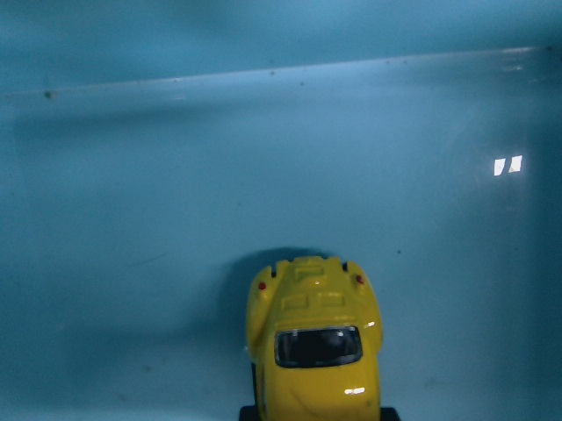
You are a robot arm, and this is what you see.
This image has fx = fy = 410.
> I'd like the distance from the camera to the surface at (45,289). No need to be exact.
It's roughly 17 centimetres from the lens.
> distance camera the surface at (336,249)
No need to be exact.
Roughly 16 centimetres from the viewpoint.
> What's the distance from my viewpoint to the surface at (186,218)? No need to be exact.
16 centimetres from the camera.
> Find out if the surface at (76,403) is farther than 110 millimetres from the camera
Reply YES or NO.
YES
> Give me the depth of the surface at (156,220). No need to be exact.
About 16 centimetres from the camera.
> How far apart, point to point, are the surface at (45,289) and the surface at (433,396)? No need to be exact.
Somewhere around 17 centimetres.
